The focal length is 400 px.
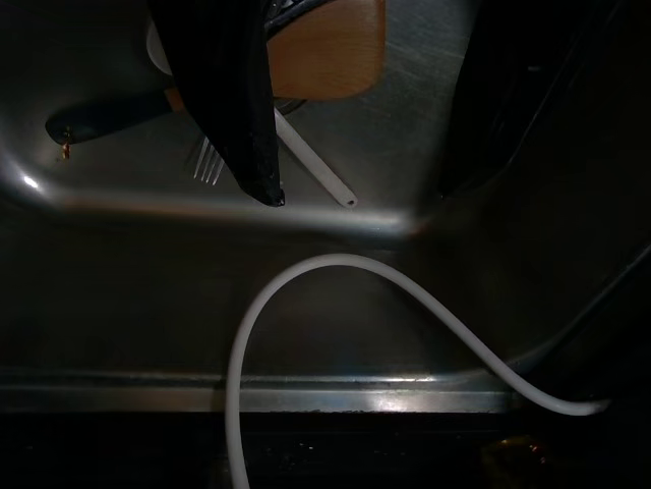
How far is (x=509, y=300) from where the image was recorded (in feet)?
1.135

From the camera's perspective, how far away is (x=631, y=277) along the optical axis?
265 mm

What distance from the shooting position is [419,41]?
0.332 meters

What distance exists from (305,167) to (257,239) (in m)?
0.088

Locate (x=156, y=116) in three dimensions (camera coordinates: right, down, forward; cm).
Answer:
(-14.2, -11.3, 34.5)

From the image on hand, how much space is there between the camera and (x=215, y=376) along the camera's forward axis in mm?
300

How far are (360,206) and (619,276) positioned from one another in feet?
0.765

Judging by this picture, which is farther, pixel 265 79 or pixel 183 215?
pixel 183 215

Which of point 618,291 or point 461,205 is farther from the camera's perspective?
point 461,205

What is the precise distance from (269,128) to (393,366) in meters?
0.282

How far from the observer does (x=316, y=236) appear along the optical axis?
0.433 metres

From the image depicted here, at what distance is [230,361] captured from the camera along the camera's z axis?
30.1 centimetres

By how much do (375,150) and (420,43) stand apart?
0.099 meters

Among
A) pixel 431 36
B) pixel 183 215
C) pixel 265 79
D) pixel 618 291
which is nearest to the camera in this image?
pixel 265 79

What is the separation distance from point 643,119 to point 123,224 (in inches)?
16.66

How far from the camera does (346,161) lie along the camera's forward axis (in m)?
0.393

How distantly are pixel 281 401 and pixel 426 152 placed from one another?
26.6cm

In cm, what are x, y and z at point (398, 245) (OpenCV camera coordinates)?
(8.3, -0.5, 43.7)

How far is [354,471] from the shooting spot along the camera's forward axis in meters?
0.355

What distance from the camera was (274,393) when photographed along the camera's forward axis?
0.308 metres

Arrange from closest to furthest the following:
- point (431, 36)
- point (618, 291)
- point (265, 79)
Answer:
point (265, 79) < point (618, 291) < point (431, 36)

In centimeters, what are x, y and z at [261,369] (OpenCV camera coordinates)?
(-4.6, 9.3, 31.1)

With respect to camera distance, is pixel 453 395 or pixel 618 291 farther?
pixel 453 395
